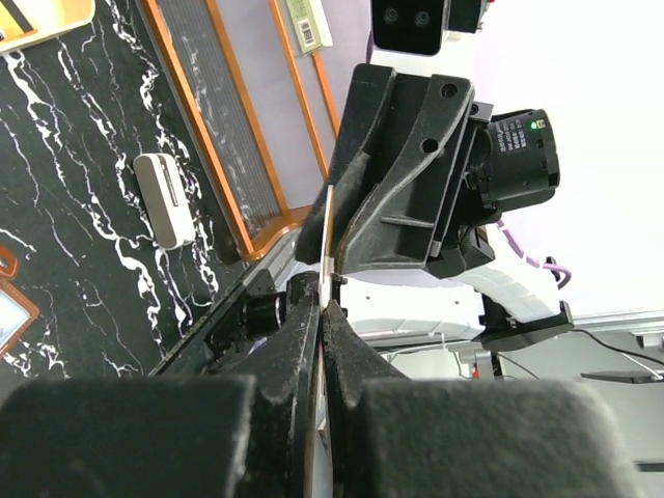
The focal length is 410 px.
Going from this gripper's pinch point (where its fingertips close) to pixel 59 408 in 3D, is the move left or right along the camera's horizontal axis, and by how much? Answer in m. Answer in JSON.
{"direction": "left", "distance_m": 0.019}

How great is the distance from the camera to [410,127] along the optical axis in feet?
0.70

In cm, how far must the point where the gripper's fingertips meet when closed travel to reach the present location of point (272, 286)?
53.2

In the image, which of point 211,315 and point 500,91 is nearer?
point 211,315

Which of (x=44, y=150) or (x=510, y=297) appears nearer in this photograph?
(x=44, y=150)

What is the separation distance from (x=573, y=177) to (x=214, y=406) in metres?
0.76

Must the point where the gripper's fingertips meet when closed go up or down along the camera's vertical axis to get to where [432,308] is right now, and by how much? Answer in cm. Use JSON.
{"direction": "down", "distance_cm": 5.5}

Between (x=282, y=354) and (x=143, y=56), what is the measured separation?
1.686 feet

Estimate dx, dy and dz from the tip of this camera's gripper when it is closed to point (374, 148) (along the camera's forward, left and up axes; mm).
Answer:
(63, -28, 73)

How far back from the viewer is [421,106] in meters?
0.20

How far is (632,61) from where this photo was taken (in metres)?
0.58

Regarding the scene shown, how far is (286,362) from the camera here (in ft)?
0.28

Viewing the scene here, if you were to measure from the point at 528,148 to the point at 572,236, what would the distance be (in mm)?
519

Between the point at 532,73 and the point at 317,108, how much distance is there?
0.33 m

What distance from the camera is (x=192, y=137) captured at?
54.3 cm

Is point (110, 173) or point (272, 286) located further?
point (272, 286)

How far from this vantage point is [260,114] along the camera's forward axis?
0.71 metres

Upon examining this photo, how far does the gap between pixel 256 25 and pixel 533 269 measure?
558 mm

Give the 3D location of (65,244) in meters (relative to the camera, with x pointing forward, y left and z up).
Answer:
(0.346, 0.222, 0.006)

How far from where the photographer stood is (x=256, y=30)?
0.66m

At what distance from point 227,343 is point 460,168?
407mm

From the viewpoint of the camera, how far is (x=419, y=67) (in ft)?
0.73

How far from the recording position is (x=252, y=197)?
0.66 m

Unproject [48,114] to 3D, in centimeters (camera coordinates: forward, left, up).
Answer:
(35.2, 24.2, 12.0)

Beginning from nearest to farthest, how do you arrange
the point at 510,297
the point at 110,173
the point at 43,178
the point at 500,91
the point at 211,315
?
the point at 43,178 → the point at 110,173 → the point at 510,297 → the point at 211,315 → the point at 500,91

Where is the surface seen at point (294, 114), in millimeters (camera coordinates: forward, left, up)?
(715, 53, 241)

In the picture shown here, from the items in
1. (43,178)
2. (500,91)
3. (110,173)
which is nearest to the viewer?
(43,178)
